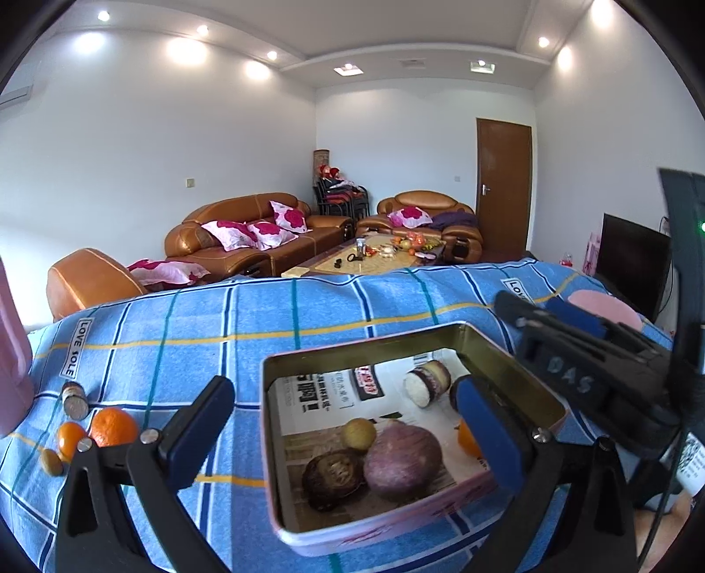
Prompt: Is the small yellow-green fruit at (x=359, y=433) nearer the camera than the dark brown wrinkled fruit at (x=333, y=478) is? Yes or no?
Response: No.

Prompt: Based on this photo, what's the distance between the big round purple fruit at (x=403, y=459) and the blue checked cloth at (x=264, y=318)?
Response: About 210 mm.

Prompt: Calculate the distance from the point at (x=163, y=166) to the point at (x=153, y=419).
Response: About 2542 mm.

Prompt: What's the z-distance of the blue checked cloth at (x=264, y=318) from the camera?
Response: About 283 mm.

